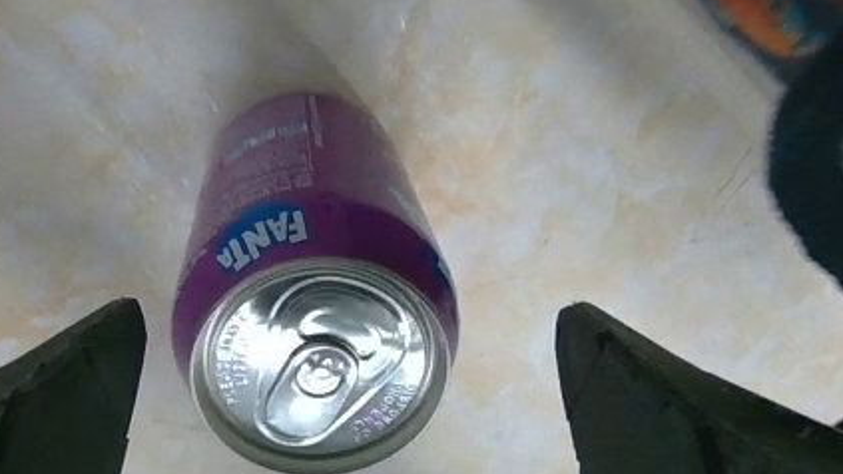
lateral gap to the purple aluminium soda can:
left 0.007 metres
